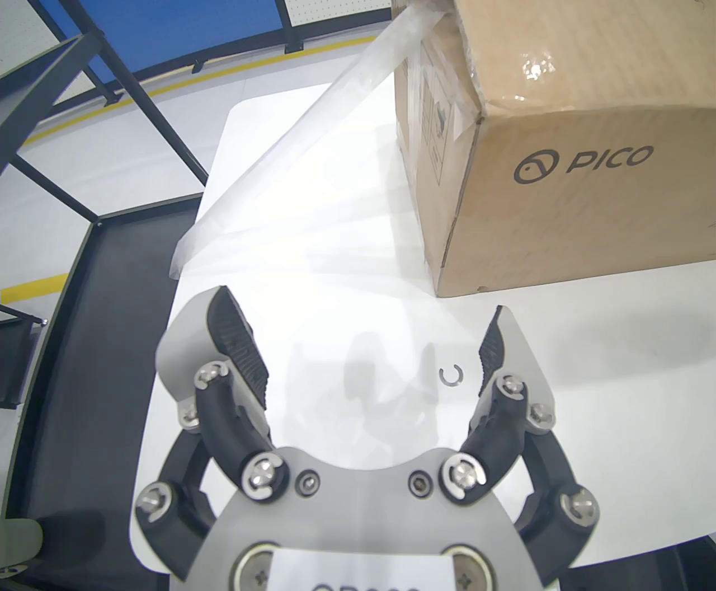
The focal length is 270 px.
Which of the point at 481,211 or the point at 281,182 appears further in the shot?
the point at 281,182

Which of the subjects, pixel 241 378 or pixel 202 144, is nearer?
pixel 241 378

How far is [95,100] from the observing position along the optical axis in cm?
178.3

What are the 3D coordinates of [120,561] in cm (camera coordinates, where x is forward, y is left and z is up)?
(31.4, 32.9, -35.6)

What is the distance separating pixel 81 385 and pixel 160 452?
0.386 meters

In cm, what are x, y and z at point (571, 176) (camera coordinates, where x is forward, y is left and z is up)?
(12.0, -9.6, 5.5)

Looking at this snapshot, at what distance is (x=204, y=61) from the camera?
1800 millimetres

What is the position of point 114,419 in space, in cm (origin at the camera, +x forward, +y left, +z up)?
(40.5, 40.5, -20.0)

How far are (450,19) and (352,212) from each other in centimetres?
19.2

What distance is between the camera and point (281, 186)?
333mm

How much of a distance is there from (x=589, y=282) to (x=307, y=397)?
26.8 centimetres

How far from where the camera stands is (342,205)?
30.7cm

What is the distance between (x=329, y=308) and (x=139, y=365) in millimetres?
426

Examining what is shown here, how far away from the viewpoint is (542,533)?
5.5 centimetres

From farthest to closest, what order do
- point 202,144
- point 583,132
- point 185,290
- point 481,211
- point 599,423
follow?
1. point 202,144
2. point 185,290
3. point 599,423
4. point 481,211
5. point 583,132

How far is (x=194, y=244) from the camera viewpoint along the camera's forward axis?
293mm

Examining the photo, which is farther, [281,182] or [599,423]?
[281,182]

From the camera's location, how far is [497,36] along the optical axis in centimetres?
9.5

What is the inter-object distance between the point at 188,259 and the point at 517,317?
347 mm

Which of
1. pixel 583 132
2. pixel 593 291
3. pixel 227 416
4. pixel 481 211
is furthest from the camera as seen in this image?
pixel 593 291

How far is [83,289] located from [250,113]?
53.5 cm

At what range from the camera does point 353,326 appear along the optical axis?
0.245 meters

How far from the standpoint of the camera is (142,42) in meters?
1.575
